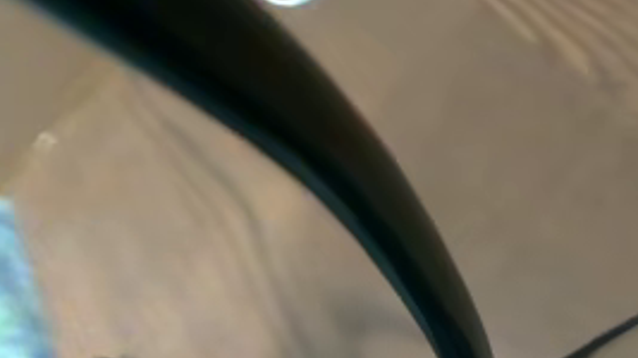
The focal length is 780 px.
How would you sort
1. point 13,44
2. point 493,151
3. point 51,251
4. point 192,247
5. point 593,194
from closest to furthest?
point 593,194 < point 493,151 < point 192,247 < point 51,251 < point 13,44

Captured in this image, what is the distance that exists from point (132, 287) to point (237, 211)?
117mm

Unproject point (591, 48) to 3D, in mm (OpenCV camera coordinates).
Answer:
(175, -84, 478)

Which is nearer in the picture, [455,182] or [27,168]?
[455,182]

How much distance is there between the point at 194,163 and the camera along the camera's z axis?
703 millimetres

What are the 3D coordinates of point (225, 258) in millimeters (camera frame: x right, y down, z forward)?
(-68, 61, 616)

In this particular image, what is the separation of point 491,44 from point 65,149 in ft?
1.651

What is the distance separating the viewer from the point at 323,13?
687 millimetres

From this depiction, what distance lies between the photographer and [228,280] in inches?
23.76

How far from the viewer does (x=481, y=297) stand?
44.9 cm

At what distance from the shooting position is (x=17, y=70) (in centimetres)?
86.2

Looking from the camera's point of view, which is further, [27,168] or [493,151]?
[27,168]

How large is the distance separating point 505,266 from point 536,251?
2.1cm

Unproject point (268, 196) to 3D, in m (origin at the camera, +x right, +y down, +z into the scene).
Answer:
(-0.035, 0.014, 0.617)

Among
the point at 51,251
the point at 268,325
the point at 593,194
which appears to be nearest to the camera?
the point at 593,194

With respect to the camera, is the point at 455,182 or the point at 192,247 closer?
the point at 455,182

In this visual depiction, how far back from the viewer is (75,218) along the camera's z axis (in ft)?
2.586

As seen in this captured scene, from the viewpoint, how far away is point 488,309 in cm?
44.1

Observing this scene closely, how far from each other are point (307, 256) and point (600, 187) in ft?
0.722

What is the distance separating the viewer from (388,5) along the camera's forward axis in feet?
2.078

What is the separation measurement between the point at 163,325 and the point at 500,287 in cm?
29.3

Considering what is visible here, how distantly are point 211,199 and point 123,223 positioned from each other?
0.109 m

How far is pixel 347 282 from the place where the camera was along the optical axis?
524mm
